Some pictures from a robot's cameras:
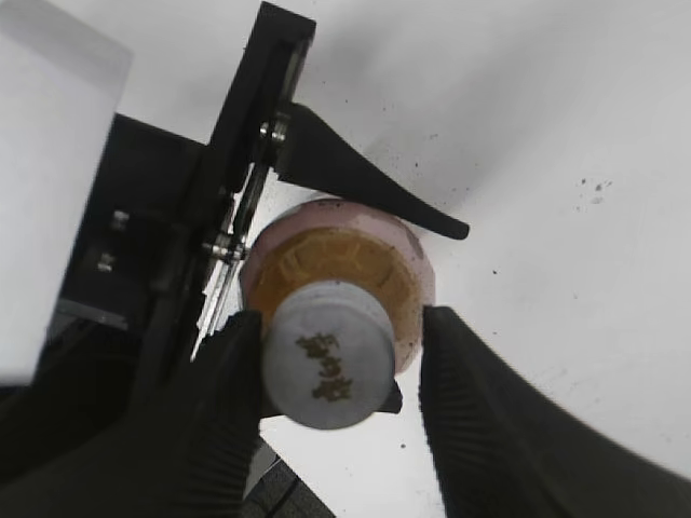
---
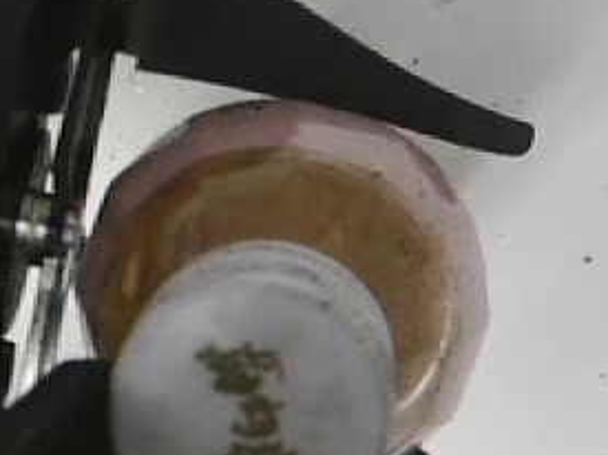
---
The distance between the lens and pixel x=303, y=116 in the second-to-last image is 16 cm.
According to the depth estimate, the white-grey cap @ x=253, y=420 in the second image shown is 12 cm from the camera.
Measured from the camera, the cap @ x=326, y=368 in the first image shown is 11 cm away.
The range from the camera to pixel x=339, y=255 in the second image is 15 cm.
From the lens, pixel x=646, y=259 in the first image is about 32 cm away.
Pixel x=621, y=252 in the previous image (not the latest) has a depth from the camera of 32 cm.
